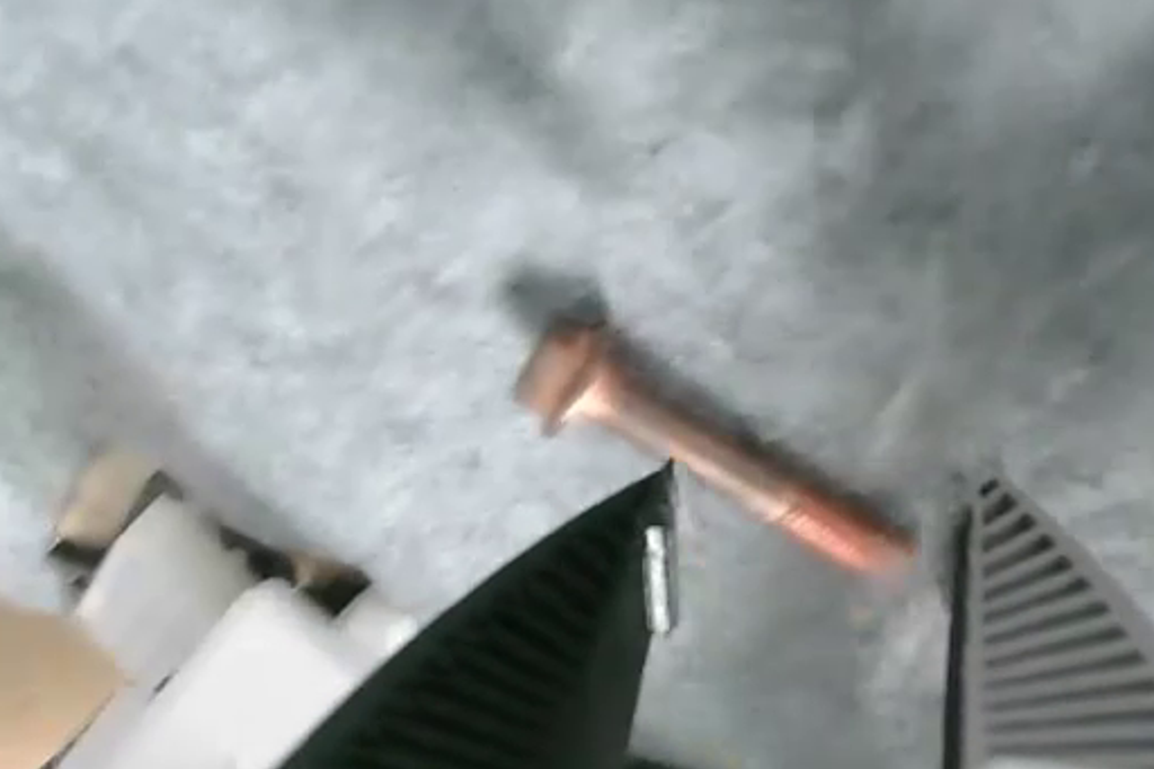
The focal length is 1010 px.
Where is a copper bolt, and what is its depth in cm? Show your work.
Position in the image: (706, 456)
Edge pixels: (535, 353), (850, 567)
Span in the image = sqrt((850 - 535)^2 + (567 - 353)^2) = 381 px
True span ≈ 6.2 cm
Distance = focal length * true span / span in the image = 1010 * 6.2 / 381 = 16.4 cm
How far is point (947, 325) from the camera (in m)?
0.138
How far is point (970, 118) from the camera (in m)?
0.121
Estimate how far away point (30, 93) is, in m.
0.159
